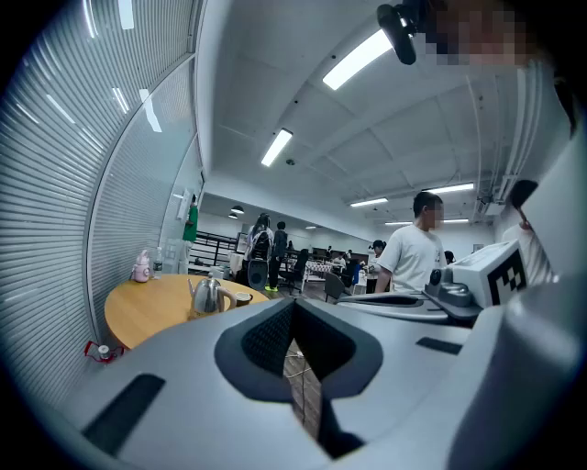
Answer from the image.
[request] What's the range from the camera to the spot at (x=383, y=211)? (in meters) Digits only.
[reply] 5.41
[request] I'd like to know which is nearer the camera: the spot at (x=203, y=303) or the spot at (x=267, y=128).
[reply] spot at (x=203, y=303)
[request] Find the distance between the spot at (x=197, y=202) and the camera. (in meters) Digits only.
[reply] 2.97
